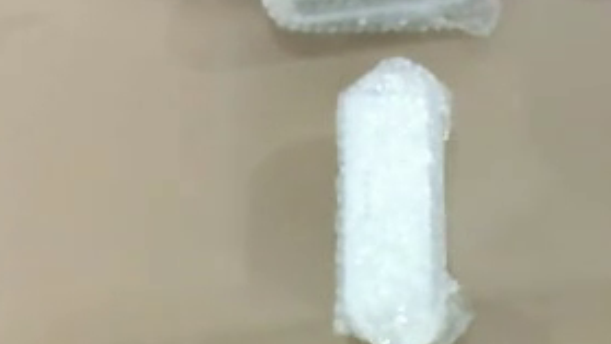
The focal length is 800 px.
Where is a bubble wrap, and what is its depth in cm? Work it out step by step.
Pixel: (397, 292)
Edges: (338, 213), (445, 213)
Apparent size = 445 - 338 = 107 px
Physical size ≈ 5.8 cm
Depth = focal length * physical size / apparent size = 800 * 5.8 / 107 = 43.4 cm
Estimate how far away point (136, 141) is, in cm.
52.2
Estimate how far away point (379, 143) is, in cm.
44.2
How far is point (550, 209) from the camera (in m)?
0.519
